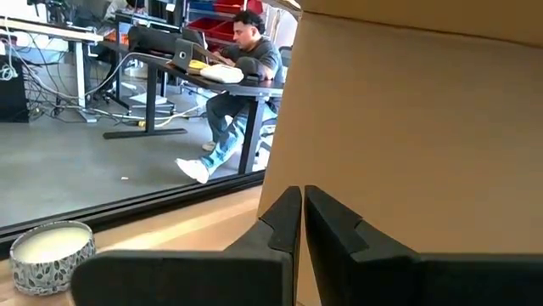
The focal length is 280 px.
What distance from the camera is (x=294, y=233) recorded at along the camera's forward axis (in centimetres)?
7.3

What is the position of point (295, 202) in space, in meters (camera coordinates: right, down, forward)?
(0.007, 0.016, 0.092)

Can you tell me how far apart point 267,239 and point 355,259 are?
21mm

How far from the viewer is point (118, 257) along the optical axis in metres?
0.038

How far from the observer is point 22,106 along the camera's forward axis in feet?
7.714

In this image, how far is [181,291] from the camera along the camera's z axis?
3.7 cm

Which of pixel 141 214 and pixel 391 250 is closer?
pixel 391 250

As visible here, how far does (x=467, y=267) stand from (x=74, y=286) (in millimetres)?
50

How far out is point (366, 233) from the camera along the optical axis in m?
0.069

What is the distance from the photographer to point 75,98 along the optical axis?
270.7 centimetres

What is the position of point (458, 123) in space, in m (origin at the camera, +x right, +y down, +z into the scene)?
(0.140, -0.024, 0.206)

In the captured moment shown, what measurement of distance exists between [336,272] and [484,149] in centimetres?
19.5

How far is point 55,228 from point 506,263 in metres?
0.431

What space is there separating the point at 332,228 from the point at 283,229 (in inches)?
0.51

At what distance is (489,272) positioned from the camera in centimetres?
3.4

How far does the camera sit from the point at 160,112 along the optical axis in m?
3.074

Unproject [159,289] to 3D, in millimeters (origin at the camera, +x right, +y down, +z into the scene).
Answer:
(-16, 18, 37)

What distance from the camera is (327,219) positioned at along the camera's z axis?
0.078 metres

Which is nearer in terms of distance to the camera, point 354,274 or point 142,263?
point 142,263

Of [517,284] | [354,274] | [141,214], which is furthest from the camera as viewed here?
[141,214]

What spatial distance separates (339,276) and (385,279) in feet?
0.088

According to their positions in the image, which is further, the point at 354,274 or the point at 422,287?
the point at 354,274

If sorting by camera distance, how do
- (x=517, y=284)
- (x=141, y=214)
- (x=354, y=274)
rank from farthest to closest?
(x=141, y=214) → (x=354, y=274) → (x=517, y=284)
